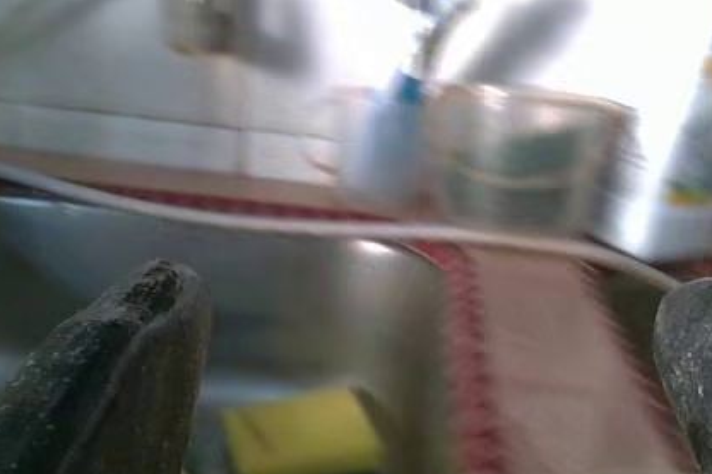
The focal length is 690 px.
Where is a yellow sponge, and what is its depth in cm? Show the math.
Location: (315, 437)
Endpoints: (232, 455), (372, 426)
Apparent size = √((372 − 232)² + (455 − 426)²) = 143 px
Actual size ≈ 9.4 cm
Depth = focal length × actual size / apparent size = 690 × 9.4 / 143 = 45.4 cm
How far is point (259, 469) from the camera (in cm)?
43.2
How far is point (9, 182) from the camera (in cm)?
48.0
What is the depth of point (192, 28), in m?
0.44
